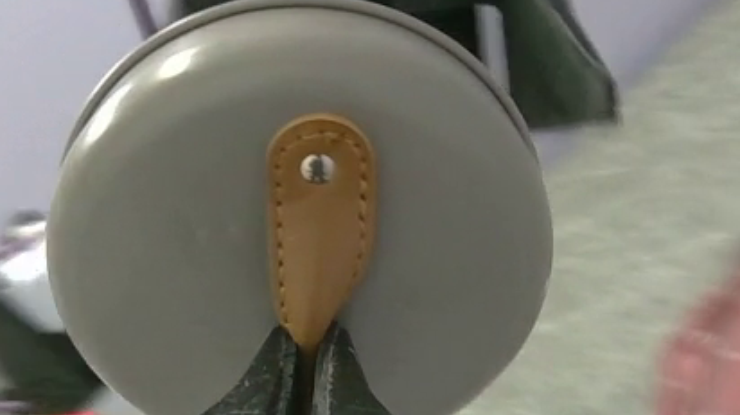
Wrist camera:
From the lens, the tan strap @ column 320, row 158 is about 12.3 cm away.
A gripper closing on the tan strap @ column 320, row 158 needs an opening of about 1.9 cm.
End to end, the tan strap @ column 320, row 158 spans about 4.3 cm.
